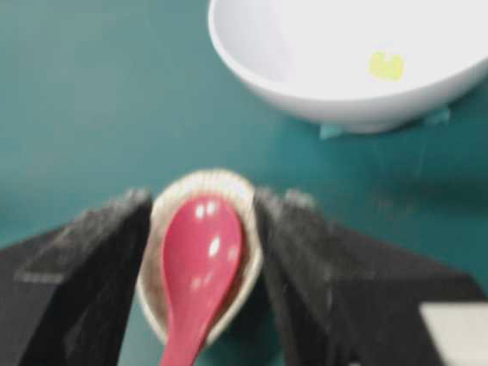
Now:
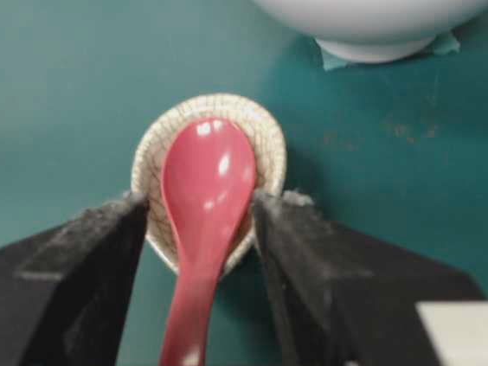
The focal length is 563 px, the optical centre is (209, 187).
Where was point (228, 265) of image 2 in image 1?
[208, 345]
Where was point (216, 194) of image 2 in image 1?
[206, 271]
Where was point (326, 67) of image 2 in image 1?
[322, 136]
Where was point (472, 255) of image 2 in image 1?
hidden
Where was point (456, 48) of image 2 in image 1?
[446, 119]
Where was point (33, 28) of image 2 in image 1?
[66, 88]
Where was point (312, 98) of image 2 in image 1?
[307, 167]
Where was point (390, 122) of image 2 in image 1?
[376, 195]
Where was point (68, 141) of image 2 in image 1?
[90, 205]
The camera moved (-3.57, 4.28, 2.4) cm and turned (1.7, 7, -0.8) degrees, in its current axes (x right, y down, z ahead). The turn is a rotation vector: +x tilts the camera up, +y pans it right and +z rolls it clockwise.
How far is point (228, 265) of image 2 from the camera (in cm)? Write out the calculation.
Match in image 1: (208, 345)
Lens distortion: small
Without the rotation = (208, 345) rotated by (-1.7, -7, 0.8) degrees = (136, 364)
Shift in y = 364 - 265 = 99 px
Pixels from centre = 364 - 187 = 177 px
Depth = (focal length * move down - pixels from centre * move ahead) / shift = (563 * 4.28 - 177 * 2.4) / 99 = (2409.64 - 424.8) / 99 = 1984.84 / 99 = 20.0 cm
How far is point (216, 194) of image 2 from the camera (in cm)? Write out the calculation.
Match in image 1: (206, 271)
Lens distortion: small
Without the rotation = (206, 271) rotated by (-1.7, -7, 0.8) degrees = (135, 288)
Shift in y = 288 - 194 = 94 px
Pixels from centre = 288 - 187 = 101 px
Depth = (focal length * move down - pixels from centre * move ahead) / shift = (563 * 4.28 - 101 * 2.4) / 94 = (2409.64 - 242.4) / 94 = 2167.24 / 94 = 23.1 cm
